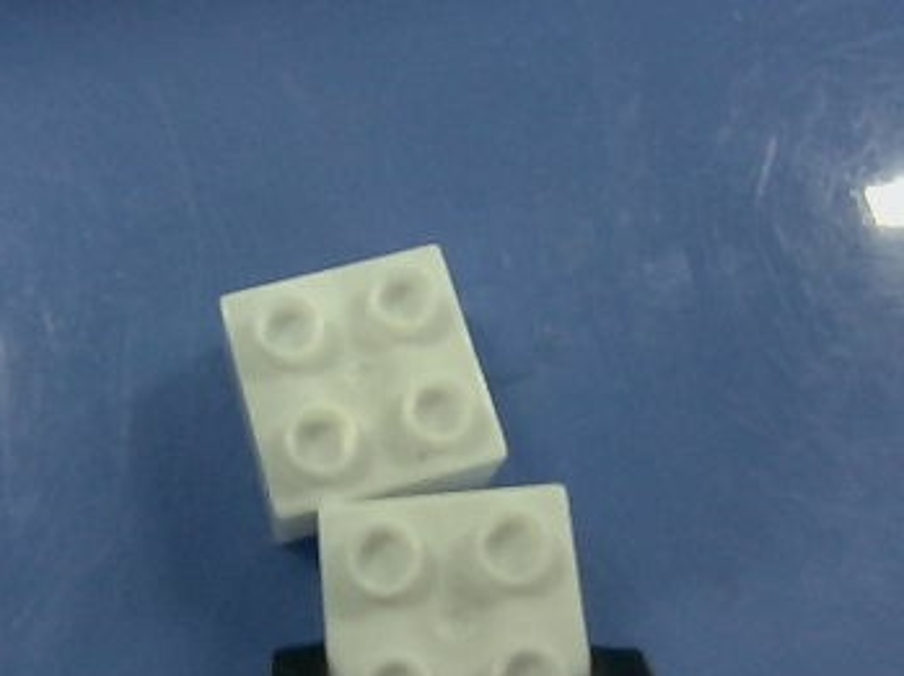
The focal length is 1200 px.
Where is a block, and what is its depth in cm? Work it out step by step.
Position in the image: (454, 612)
Edges: (328, 639), (581, 616)
Size in pixels = √((581 - 328)² + (639 - 616)²) = 254 px
Actual size ≈ 3.1 cm
Depth = focal length · actual size / size in pixels = 1200 · 3.1 / 254 = 14.6 cm
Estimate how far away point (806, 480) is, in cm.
17.8
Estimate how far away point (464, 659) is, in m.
0.143
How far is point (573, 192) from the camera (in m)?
0.194
